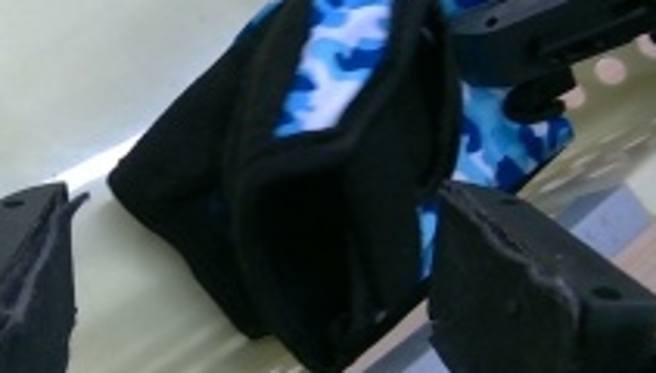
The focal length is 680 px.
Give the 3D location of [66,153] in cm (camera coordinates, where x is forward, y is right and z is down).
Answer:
(19.9, -8.1, -1.0)

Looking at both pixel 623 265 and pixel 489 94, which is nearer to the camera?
pixel 489 94

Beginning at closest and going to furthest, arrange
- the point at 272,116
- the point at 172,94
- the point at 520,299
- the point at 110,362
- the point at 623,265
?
the point at 520,299 < the point at 272,116 < the point at 110,362 < the point at 172,94 < the point at 623,265

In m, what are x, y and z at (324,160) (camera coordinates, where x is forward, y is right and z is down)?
(0.137, -0.001, -0.005)

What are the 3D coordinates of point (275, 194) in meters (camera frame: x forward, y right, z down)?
(0.142, -0.012, 0.002)

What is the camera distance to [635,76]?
22.0cm

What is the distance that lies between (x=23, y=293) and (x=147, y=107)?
15.0 centimetres

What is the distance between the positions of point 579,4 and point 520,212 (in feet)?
0.296

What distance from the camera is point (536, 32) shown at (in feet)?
0.556

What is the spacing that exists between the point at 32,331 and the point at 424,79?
0.108 metres

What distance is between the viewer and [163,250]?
0.201m

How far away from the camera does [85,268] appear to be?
0.622ft

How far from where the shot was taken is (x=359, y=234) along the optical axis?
0.476 feet

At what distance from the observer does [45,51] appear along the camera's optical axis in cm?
20.7

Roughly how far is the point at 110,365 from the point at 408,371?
9.4 cm

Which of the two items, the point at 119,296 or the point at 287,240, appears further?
the point at 119,296

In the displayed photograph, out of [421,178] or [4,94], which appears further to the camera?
[4,94]

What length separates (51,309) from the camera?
0.271 feet

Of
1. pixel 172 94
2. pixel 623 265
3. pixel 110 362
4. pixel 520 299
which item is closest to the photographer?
pixel 520 299

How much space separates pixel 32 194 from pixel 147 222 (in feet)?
0.340

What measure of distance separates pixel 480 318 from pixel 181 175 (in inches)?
4.15

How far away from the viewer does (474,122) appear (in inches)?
7.31

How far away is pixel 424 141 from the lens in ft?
0.532
